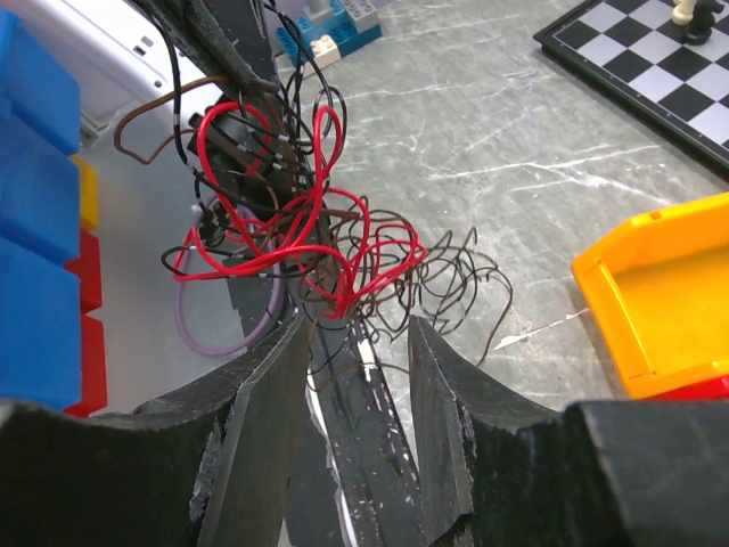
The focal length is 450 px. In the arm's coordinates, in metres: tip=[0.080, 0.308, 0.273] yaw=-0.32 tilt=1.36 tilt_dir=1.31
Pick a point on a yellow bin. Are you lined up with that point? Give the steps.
Yellow bin: pixel (654, 278)
Where the gripper would land if it went straight down: (450, 432)
Error right in the picture ≈ 0.184 m
Error up in the picture ≈ 0.120 m
Picture right, in the arm's axes = (cos(yaw), sin(yaw)) = (cos(-0.32), sin(-0.32)) = (0.949, -0.315)
Picture up, in the arm's axes = (-sin(yaw), cos(yaw)) = (0.315, 0.949)
Move = error right × picture right + error up × picture up = 0.184 × (0.949, -0.315) + 0.120 × (0.315, 0.949) = (0.212, 0.056) m
Goal = tip + move = (0.080, 0.308) + (0.212, 0.056) = (0.292, 0.364) m
Length of the move = √(0.212² + 0.056²) = 0.219 m
Lined up (within 0.02 m)? 0.219 ≥ 0.02, so no
